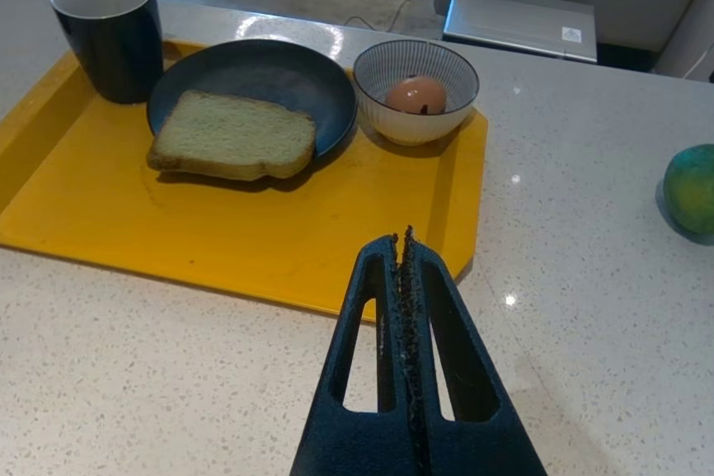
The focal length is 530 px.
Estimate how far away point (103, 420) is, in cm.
35.1
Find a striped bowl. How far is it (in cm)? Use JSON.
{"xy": [396, 59], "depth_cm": 51.0}
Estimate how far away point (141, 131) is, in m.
0.511
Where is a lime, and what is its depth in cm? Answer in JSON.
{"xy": [708, 176], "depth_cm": 42.7}
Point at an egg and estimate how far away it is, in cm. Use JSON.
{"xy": [419, 94], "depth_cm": 49.2}
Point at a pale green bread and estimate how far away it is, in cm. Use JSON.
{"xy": [232, 138], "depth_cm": 46.4}
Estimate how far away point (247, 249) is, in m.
0.433
